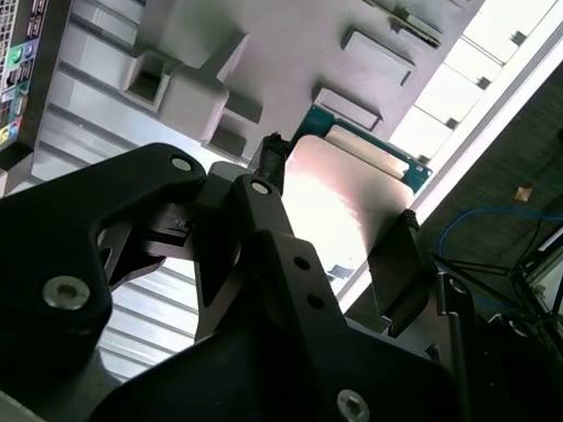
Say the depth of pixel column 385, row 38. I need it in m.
Roughly 0.328 meters.

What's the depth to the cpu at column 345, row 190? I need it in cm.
That's 15.2 centimeters.

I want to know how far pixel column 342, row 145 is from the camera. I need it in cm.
Roughly 15.8 centimeters.

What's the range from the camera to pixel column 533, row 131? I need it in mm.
Close to 1187 millimeters.

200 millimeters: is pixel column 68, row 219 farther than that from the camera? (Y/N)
N.

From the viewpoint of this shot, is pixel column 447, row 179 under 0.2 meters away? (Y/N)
N.

